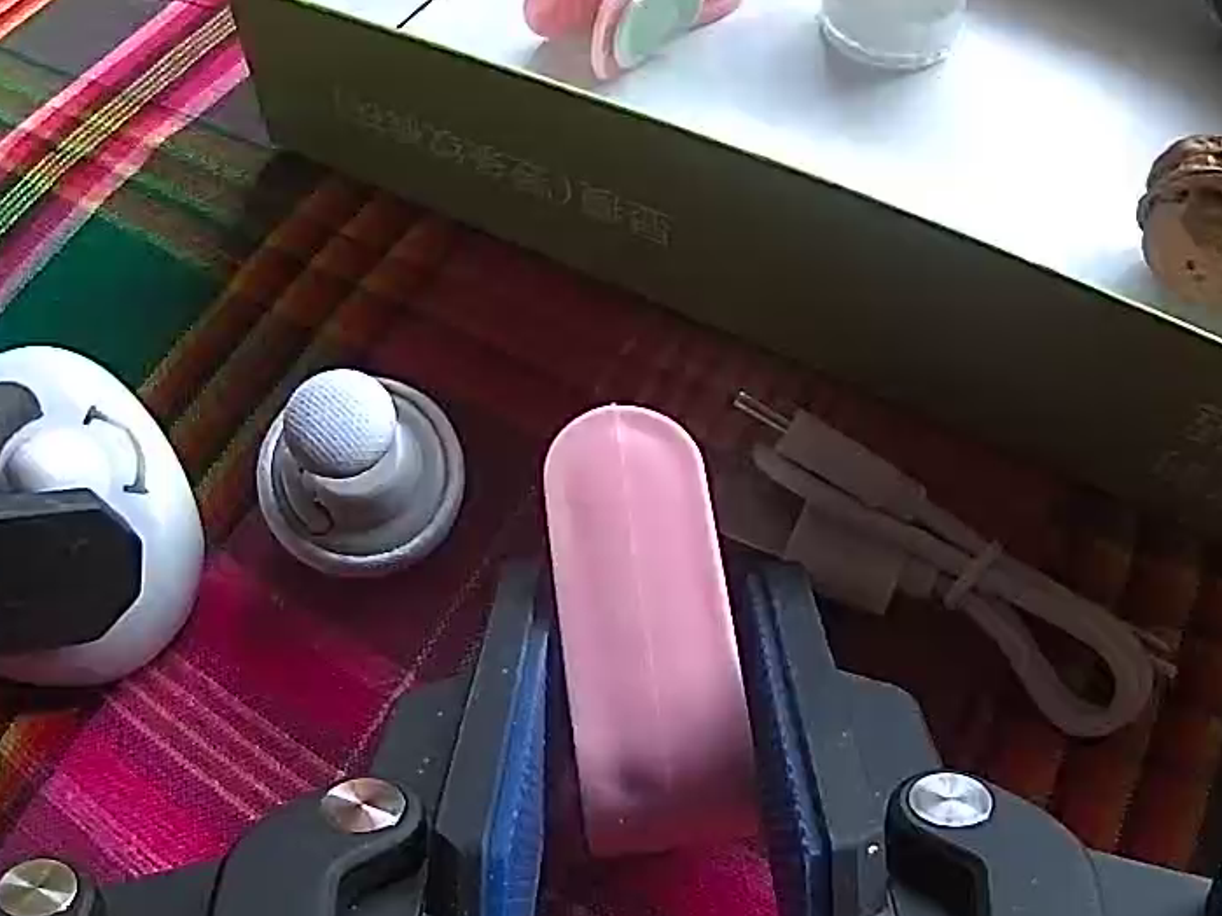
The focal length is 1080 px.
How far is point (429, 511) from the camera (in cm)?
12.7
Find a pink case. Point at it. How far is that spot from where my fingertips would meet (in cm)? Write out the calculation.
Where the fingertips would meet: pixel (648, 624), depth ≈ 12.9 cm
Pink case: pixel (661, 738), depth ≈ 9.9 cm
Ahead = object depth − fingertip depth = 9.9 − 12.9 = -3.0 cm
Right of the fingertips ≈ 0.1 cm
Down from the fingertips ≈ 0.3 cm
Total distance = √(ahead² + right² + down²) = √((-3.0)² + 0.1² + 0.3²) = 3.0 cm
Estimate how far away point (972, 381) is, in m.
0.13
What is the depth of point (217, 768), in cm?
11.5
